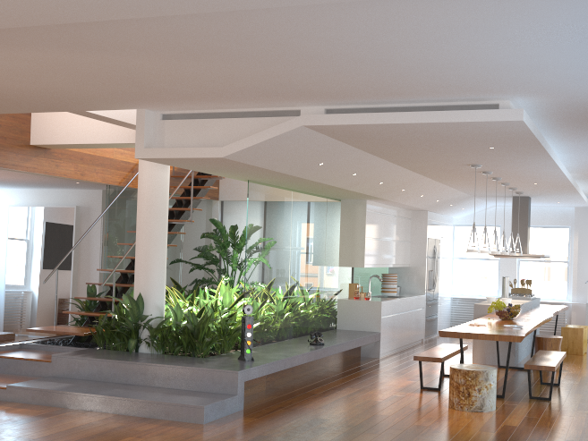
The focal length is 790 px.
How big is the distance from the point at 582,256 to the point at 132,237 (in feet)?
28.3

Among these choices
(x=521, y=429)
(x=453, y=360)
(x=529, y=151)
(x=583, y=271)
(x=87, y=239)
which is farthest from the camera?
(x=583, y=271)

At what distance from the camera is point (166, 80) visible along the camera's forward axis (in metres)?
5.97

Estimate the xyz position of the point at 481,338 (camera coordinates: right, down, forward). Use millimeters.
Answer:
(1920, 1213, 8004)

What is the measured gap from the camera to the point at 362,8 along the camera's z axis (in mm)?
3977

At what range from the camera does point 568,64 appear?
4.87 m

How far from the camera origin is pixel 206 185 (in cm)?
1148

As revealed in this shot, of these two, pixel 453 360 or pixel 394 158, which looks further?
pixel 453 360

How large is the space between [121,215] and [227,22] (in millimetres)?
6873

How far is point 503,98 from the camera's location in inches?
236

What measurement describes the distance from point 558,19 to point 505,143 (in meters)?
3.19

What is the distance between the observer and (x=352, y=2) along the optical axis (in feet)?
12.8

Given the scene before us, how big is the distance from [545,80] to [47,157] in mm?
6096

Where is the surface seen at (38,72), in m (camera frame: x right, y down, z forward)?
(-1.82, -1.06, 5.88)

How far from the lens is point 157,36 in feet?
15.5

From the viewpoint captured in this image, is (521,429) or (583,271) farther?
(583,271)

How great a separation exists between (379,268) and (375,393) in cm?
516

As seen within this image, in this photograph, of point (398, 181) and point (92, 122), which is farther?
point (398, 181)

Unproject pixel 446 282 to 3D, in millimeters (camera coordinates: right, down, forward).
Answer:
(2915, 1183, 15018)

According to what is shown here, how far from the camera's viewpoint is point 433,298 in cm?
1400

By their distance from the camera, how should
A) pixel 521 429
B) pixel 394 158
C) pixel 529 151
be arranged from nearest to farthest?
pixel 521 429 → pixel 529 151 → pixel 394 158

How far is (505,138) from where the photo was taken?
266 inches

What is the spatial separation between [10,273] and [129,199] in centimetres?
335
